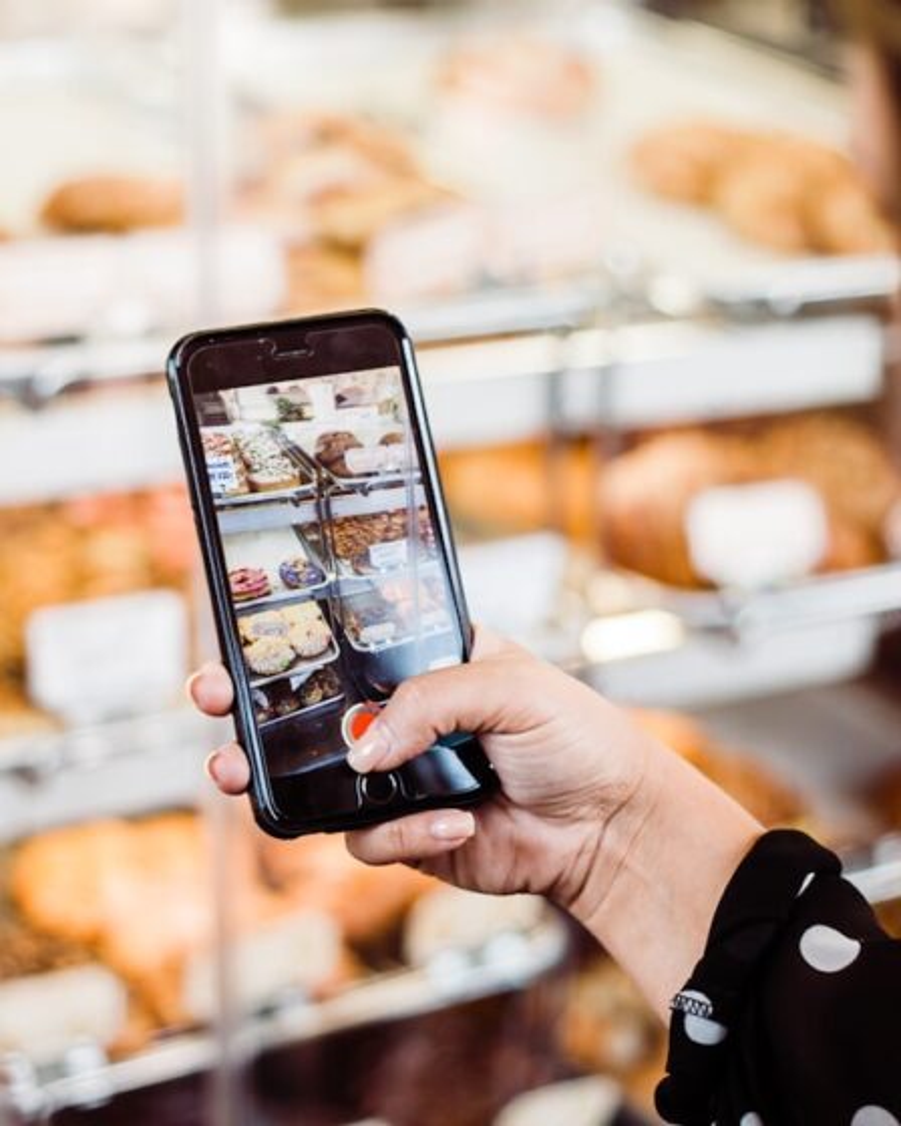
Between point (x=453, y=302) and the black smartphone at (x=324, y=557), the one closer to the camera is the black smartphone at (x=324, y=557).
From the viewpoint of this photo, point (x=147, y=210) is 42 inches away.
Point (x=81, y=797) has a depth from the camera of 42 inches.
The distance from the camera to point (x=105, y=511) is 42 inches.
